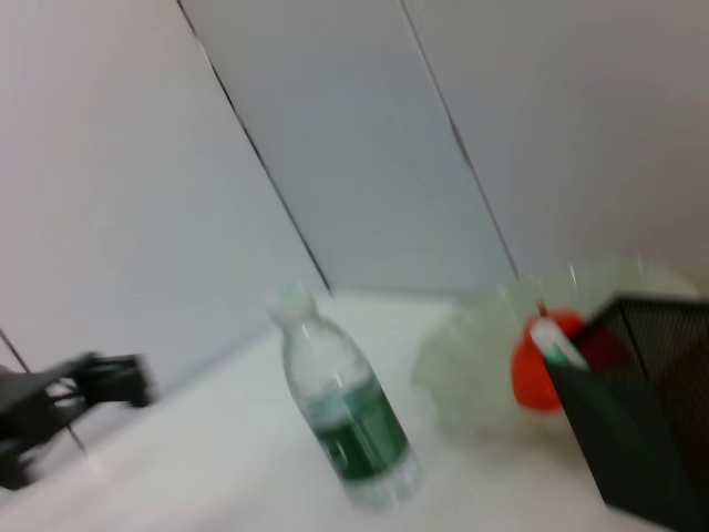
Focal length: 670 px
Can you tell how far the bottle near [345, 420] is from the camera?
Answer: 464 mm
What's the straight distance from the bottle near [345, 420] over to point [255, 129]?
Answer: 564 mm
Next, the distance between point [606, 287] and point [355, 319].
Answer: 374 mm
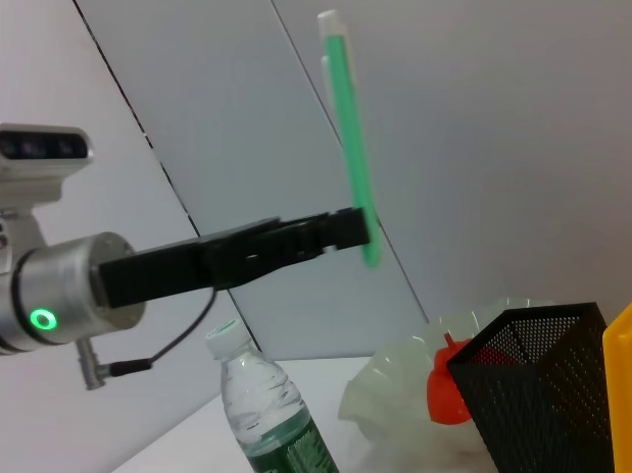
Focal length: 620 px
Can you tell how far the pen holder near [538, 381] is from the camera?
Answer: 343 mm
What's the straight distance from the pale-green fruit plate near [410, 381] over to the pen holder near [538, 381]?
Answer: 281 mm
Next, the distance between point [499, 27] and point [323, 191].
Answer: 302 mm
